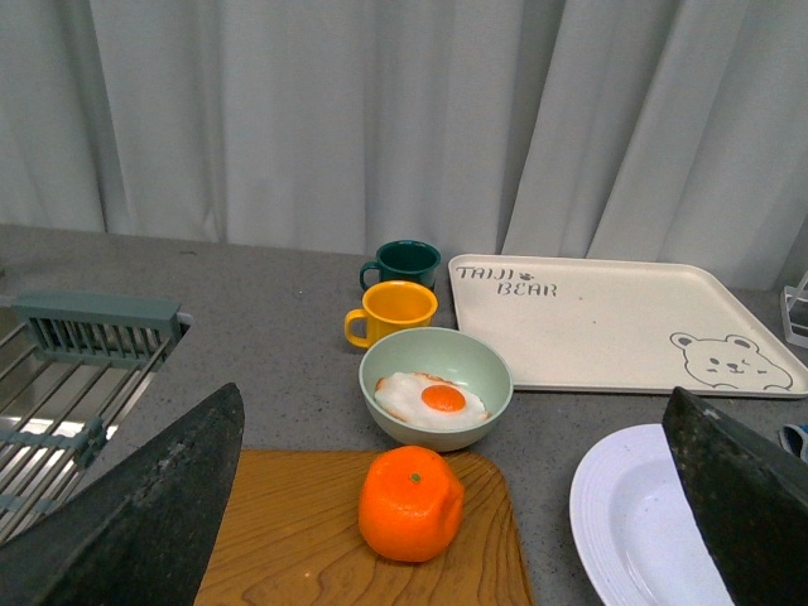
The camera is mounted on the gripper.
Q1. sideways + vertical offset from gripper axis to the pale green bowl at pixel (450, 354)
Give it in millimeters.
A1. right by 36 millimeters, down by 216 millimeters

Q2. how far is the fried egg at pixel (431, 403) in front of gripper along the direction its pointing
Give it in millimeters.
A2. about 269 millimeters

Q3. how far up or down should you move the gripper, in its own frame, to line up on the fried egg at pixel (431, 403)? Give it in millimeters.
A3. down by 230 millimeters

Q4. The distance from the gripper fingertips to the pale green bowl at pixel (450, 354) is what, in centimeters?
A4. about 39.2 centimeters

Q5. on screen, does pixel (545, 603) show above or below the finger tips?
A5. below

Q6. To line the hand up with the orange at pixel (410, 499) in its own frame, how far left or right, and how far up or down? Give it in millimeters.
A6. left by 5 millimeters, down by 197 millimeters

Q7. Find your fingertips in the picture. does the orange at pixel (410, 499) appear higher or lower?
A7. lower

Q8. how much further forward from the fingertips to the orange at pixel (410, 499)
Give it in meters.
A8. about 0.138 meters

